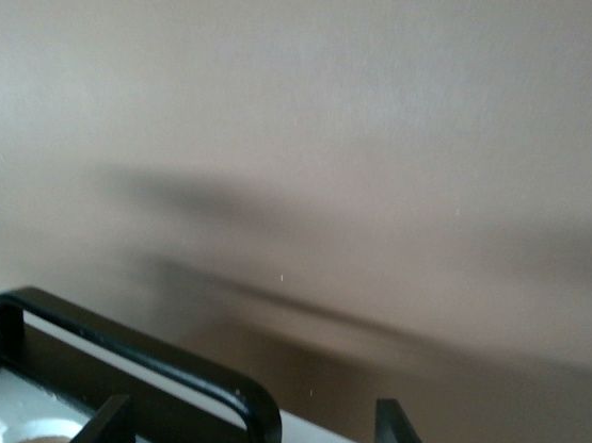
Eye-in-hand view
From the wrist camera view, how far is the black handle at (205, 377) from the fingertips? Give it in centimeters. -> 2.4 cm.
